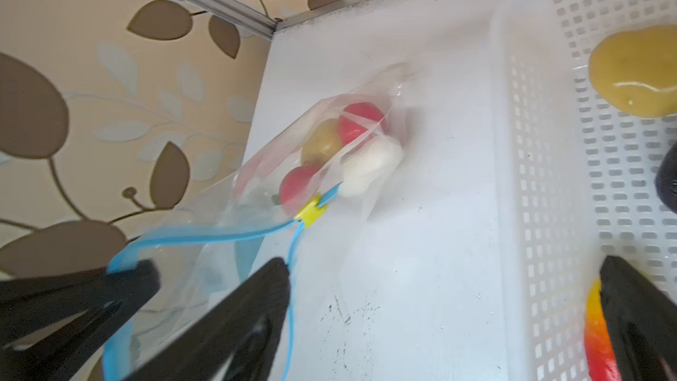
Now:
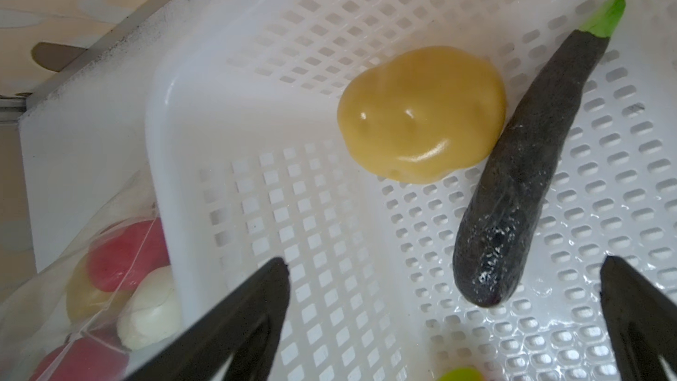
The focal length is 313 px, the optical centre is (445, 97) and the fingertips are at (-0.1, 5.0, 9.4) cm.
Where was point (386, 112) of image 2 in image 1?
[645, 54]
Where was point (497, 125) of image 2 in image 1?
out of view
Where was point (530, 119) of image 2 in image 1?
out of view
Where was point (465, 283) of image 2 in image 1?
[673, 184]
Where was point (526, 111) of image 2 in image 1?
out of view
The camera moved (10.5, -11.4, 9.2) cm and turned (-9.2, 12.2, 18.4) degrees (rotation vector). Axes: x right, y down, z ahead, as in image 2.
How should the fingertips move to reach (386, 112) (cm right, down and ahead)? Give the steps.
Same point in image 1: (645, 54)
Lens distortion: small
Corrected for the turn = (645, 54) rotated by (9.2, -12.2, -18.4) degrees = (540, -40)
Disparity in x = 540 - 386 = 154 px
Pixels from centre = 540 - 445 = 95 px
Depth = (focal length · move right - pixels from centre · move ahead) / disparity = (313 · 10.5 - 95 · 9.2) / 154 = (3286.5 - 874) / 154 = 2412.5 / 154 = 15.7 cm
Right of the camera = (x - centre x) · depth / focal length = (386 - 445) · 15.7 / 313 = -3.0 cm
Down from the camera = (y - centre y) · depth / focal length = (112 - 97) · 15.7 / 313 = 0.8 cm
Offset = (right, down, depth) - fingertips = (-3.0, 0.8, 15.7) - (-0.1, 5.0, 9.4) = (-2.9, -4.2, 6.3) cm
Between the fingers? no
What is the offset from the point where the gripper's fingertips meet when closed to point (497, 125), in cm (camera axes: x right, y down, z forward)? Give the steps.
Same point in image 1: out of view, so can't triangulate
Depth by eye ≈ 15.8 cm
Right of the camera = (x - centre x) · depth / focal length = (497 - 445) · 15.8 / 313 = 2.6 cm
Down from the camera = (y - centre y) · depth / focal length = (125 - 97) · 15.8 / 313 = 1.4 cm
Offset = (right, down, depth) - fingertips = (2.6, 1.4, 15.8) - (-0.1, 5.0, 9.4) = (2.7, -3.6, 6.4) cm
Between the fingers? no
